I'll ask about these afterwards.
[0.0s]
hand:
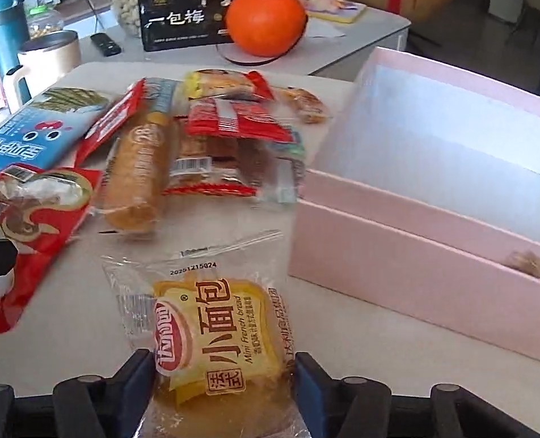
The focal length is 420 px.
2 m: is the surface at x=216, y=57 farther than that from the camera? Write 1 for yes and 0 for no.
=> 0
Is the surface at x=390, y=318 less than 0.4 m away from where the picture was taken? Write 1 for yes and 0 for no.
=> 1
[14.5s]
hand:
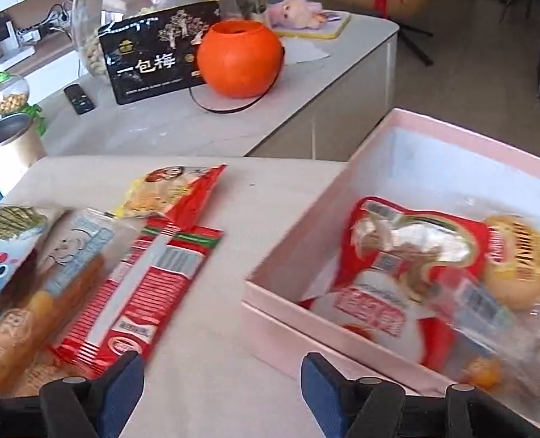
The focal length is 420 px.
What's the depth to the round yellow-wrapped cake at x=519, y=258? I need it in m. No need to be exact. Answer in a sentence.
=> Seen from the camera, the round yellow-wrapped cake at x=519, y=258 lies at a depth of 0.23 m.
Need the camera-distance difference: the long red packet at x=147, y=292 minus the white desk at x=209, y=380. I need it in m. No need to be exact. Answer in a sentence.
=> Measured from the camera, the long red packet at x=147, y=292 sits behind the white desk at x=209, y=380 by 0.04 m.
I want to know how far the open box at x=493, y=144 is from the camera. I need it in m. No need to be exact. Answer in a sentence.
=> The depth at the open box at x=493, y=144 is 0.27 m.
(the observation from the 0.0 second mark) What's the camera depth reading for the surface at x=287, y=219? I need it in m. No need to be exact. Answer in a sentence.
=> Relative to the camera, the surface at x=287, y=219 sits at a depth of 0.26 m.
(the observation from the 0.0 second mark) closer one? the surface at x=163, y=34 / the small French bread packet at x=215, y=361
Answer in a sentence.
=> The nearer to the camera, of the surface at x=163, y=34 and the small French bread packet at x=215, y=361, is the small French bread packet at x=215, y=361.
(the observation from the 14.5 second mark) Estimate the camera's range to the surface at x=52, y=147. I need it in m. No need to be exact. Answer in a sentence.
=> From the lens, the surface at x=52, y=147 is about 0.69 m away.
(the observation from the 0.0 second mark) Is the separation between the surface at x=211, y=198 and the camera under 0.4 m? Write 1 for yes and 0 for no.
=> 1
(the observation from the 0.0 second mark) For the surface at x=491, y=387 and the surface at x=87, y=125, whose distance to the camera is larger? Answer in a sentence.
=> Of the pair the surface at x=491, y=387 and the surface at x=87, y=125, the one farther out is the surface at x=87, y=125.
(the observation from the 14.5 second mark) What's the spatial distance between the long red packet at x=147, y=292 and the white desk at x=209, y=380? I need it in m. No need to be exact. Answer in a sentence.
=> The actual distance between the long red packet at x=147, y=292 and the white desk at x=209, y=380 is close to 0.07 m.
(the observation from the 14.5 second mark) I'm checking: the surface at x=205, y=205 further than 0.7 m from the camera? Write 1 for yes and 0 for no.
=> 0
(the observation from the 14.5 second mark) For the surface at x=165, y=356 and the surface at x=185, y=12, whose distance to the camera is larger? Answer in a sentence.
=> In terms of distance to the camera, between the surface at x=165, y=356 and the surface at x=185, y=12 the larger belongs to the surface at x=185, y=12.
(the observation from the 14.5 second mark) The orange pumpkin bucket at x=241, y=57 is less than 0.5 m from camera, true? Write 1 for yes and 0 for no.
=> 0
